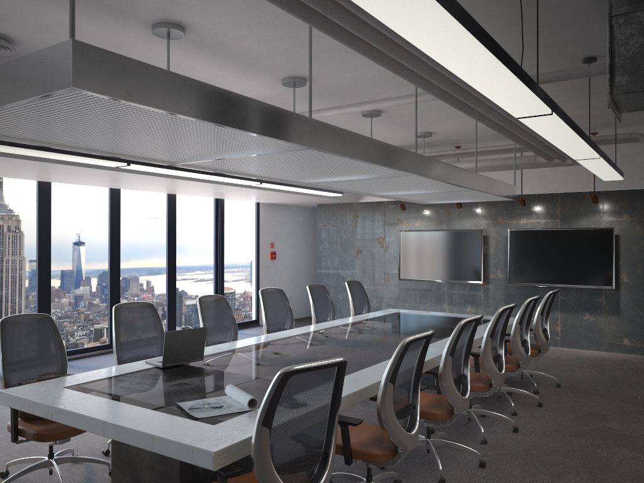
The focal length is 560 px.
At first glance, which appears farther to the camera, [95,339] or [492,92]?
[95,339]

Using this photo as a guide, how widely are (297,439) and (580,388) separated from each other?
16.5 feet

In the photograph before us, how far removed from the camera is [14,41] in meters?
4.58

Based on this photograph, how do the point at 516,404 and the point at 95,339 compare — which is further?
the point at 95,339

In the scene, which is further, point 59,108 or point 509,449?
point 509,449

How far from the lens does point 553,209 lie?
363 inches

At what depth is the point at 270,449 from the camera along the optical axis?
2551 millimetres

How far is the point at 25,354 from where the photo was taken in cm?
399

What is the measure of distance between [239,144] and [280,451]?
1880 millimetres

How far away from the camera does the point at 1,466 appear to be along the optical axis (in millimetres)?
4212

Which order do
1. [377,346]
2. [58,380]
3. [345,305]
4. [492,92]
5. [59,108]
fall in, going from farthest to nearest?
[345,305] > [377,346] > [58,380] > [492,92] > [59,108]

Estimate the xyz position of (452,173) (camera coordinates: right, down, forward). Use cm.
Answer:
(131, -69, 561)

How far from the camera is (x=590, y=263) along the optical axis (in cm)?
878

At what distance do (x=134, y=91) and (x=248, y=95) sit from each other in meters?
3.93

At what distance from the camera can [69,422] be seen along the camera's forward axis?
312 cm

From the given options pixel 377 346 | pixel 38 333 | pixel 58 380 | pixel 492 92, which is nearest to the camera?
pixel 492 92

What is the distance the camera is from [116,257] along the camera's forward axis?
8.81 m

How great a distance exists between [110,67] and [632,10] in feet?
10.8

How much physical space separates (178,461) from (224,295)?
768 centimetres

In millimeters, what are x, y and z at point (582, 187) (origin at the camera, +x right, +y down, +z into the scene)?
(4183, -875, 8972)

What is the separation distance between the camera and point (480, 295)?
9.88 metres

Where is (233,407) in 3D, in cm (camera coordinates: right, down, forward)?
(-51, 95, 318)

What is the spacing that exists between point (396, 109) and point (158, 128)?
437cm
